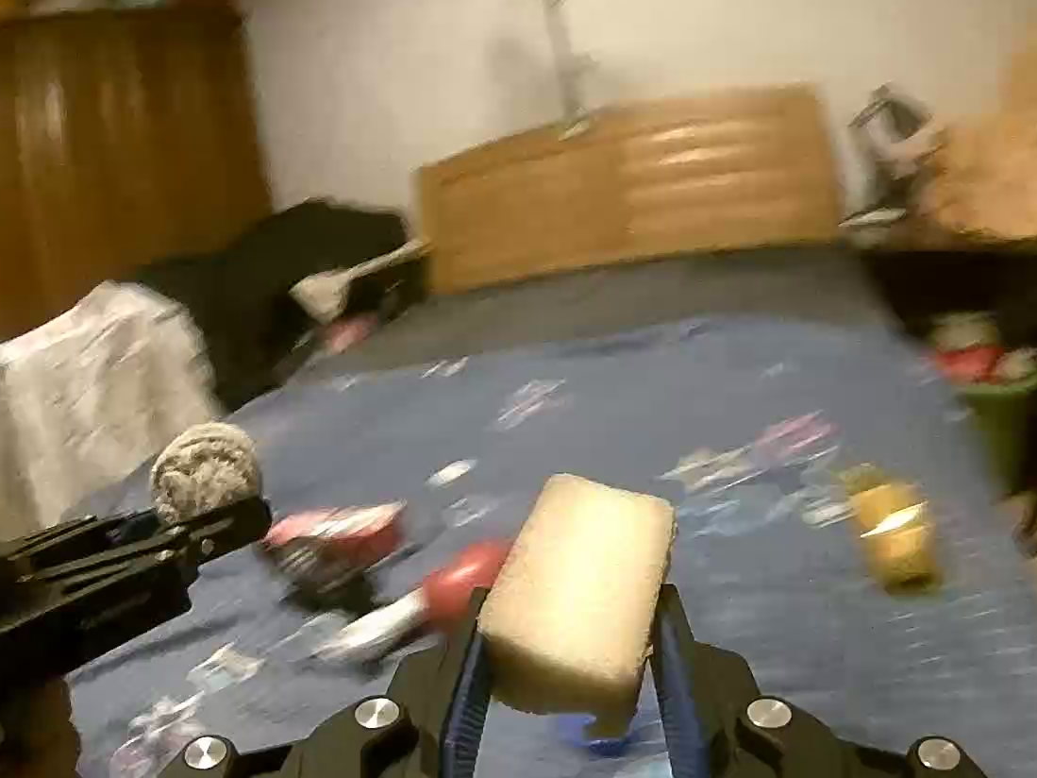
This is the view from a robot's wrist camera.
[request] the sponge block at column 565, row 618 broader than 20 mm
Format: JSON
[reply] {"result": true}
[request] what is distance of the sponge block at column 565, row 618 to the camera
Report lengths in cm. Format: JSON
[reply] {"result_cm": 10.9}
